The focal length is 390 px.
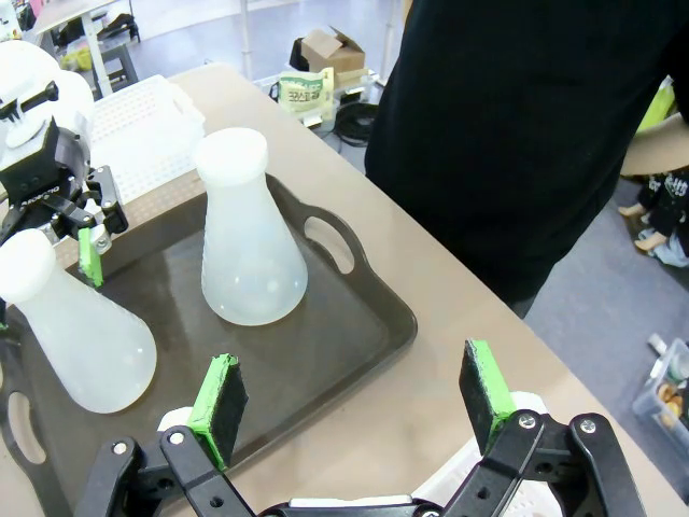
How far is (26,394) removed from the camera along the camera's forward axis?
29.2 centimetres

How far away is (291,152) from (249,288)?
0.895 feet

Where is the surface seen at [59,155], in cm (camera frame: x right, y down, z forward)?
(-23.6, -9.3, 25.3)

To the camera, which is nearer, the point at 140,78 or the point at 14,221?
the point at 14,221

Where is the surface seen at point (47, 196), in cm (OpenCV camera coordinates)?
(-23.0, -5.6, 23.7)

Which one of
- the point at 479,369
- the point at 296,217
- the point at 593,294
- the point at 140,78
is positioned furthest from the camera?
the point at 140,78

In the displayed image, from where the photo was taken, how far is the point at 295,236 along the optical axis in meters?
0.431

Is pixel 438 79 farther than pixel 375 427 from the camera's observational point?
Yes

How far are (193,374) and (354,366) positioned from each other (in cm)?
14.8

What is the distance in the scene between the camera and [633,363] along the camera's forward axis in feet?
3.867

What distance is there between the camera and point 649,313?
4.299ft

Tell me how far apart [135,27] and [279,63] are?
167.1 centimetres

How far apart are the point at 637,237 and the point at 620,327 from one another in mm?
614

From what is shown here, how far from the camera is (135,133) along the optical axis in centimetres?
55.5

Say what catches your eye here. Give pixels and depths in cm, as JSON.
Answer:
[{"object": "tray", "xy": [356, 323], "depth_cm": 37.1}]

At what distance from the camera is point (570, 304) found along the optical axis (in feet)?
4.364

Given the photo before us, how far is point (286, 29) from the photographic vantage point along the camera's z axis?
2943mm

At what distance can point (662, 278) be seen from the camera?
143.4 cm
